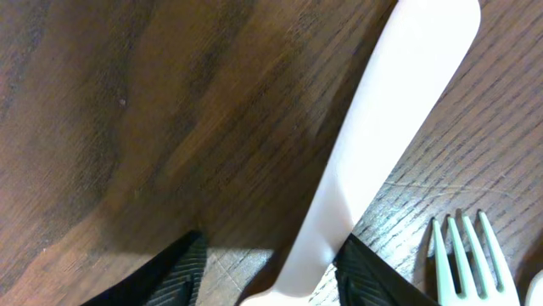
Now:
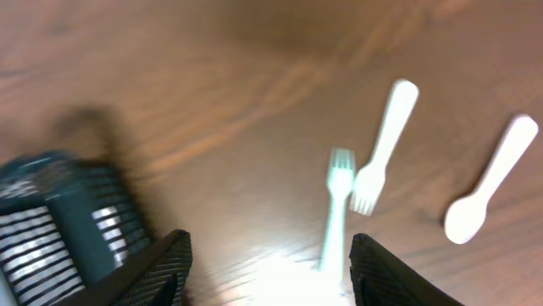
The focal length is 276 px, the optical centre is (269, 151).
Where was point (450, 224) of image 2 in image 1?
out of view
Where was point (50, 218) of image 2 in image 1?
out of view
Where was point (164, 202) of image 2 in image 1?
out of view
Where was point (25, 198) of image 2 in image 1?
out of view
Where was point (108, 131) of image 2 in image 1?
out of view
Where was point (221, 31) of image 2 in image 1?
out of view
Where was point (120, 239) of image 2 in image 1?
out of view
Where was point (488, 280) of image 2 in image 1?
out of view
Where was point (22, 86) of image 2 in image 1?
out of view
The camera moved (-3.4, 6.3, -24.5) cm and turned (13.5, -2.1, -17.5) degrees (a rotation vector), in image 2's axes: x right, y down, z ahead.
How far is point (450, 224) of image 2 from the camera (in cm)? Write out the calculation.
In image 1: out of view, so can't triangulate
Depth ≈ 31.0 cm
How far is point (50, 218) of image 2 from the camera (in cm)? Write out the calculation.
In image 1: out of view, so can't triangulate
Depth ≈ 34.9 cm
